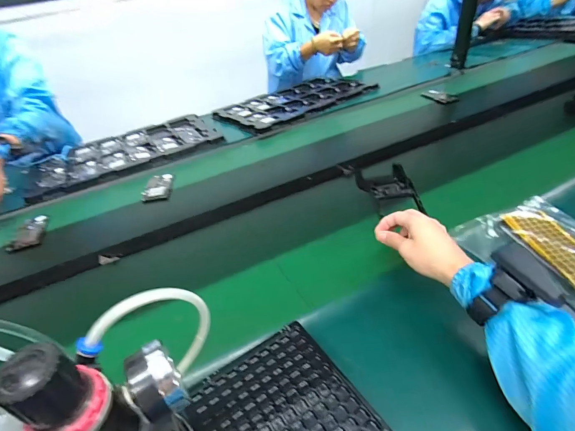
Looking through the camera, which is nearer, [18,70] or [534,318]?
[534,318]

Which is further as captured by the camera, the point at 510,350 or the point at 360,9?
the point at 360,9

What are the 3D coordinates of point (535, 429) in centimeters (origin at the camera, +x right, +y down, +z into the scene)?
(22.8, 19.8, 32.6)

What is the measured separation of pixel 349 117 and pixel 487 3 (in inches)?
44.67

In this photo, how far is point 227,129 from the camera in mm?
1085

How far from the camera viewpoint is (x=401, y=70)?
154.2 centimetres

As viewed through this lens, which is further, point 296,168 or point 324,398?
point 296,168

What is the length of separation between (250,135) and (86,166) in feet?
1.64

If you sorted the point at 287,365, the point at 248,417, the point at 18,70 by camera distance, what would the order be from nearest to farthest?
the point at 248,417
the point at 287,365
the point at 18,70

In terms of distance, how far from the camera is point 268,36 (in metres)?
1.49

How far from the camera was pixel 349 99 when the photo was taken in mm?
1187

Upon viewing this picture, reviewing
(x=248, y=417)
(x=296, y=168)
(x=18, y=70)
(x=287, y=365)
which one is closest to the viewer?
(x=248, y=417)

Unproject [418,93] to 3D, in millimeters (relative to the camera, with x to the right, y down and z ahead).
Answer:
(442, -416, 1165)

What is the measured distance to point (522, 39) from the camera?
5.200 ft

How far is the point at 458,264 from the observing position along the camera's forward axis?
16.25 inches

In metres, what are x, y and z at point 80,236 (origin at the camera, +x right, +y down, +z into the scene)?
(-0.475, 0.047, 0.725)

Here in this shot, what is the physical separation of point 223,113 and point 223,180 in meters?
0.45

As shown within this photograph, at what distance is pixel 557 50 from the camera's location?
128.2cm

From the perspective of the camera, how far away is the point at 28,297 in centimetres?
57.1

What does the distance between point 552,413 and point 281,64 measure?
4.680 feet

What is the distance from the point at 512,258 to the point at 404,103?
900mm

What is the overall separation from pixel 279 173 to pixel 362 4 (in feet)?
7.15

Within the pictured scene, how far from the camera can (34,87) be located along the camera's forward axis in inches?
38.14
